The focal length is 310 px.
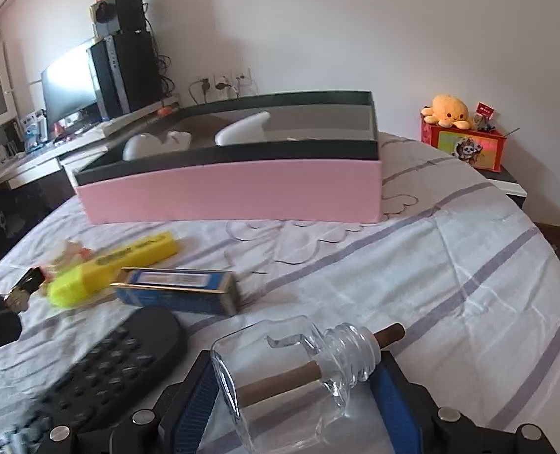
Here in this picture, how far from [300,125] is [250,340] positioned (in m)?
0.35

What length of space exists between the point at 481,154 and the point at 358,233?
1.10 m

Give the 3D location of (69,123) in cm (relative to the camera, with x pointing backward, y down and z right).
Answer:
(-147.6, -70.4, -128.1)

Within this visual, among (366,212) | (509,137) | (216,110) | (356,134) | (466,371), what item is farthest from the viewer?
(509,137)

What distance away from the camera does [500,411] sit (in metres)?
0.08

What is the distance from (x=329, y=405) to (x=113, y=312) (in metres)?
0.14

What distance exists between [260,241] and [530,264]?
17.9 centimetres

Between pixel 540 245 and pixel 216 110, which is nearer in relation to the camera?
pixel 540 245

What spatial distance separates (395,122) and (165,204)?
47.68 inches

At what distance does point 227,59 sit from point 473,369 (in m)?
1.42

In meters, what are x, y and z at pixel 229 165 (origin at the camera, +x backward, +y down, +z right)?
(-0.209, -0.044, -0.035)

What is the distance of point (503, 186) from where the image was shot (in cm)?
89.4

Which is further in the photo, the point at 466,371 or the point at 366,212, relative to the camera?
the point at 366,212

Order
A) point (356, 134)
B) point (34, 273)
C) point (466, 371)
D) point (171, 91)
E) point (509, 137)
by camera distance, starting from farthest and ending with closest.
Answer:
point (171, 91)
point (509, 137)
point (356, 134)
point (34, 273)
point (466, 371)

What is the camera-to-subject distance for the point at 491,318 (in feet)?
0.39

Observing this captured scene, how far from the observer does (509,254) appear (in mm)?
154

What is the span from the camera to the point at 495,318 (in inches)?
4.62

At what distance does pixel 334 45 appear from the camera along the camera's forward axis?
1090mm

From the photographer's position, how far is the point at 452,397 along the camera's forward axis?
90 millimetres

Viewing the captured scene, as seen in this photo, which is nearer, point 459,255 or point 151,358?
point 151,358

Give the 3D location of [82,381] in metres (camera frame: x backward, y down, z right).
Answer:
(-0.107, 0.067, -0.094)

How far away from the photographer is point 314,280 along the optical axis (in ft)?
0.53

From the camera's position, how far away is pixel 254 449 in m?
0.08
